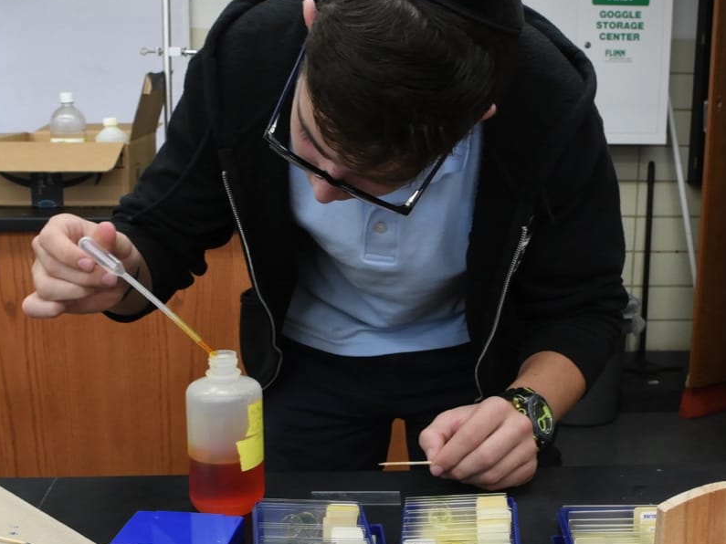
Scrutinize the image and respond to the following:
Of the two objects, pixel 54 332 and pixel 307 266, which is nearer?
pixel 307 266

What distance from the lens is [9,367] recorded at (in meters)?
2.05

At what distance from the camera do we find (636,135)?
3082mm

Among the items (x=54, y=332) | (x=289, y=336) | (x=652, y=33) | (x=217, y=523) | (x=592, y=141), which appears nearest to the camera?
(x=217, y=523)

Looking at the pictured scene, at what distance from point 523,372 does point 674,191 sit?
2342mm

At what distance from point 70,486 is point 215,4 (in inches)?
87.6

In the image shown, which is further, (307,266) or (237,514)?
(307,266)

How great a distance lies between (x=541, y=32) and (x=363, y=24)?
0.48m

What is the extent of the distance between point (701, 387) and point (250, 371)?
2257mm

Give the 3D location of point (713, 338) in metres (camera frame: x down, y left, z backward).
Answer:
(0.22, -1.16, -3.07)

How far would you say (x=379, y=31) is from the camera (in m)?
0.69

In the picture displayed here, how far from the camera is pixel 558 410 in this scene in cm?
106

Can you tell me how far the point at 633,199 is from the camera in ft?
10.7

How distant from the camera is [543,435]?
1003 millimetres

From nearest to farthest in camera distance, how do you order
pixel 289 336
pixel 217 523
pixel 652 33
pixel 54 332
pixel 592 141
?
pixel 217 523
pixel 592 141
pixel 289 336
pixel 54 332
pixel 652 33

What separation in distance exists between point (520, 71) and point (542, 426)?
40 cm

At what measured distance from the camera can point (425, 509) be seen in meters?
0.85

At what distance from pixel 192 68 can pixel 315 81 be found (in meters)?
0.44

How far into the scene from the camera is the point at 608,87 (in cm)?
305

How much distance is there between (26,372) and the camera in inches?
81.0

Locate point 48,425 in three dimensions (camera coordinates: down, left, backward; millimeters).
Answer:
(337, 688, -2086)

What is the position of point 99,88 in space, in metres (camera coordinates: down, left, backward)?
(-0.54, 0.78, -2.79)

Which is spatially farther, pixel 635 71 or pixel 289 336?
pixel 635 71
